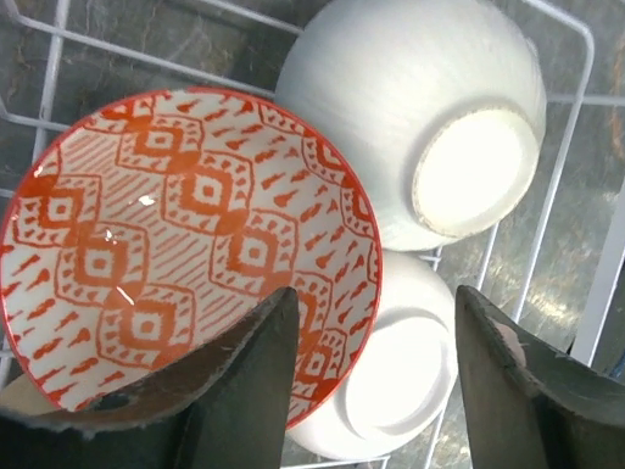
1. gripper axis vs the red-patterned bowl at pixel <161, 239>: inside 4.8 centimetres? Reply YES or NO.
NO
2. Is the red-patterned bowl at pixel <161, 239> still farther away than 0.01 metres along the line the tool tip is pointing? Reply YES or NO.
YES
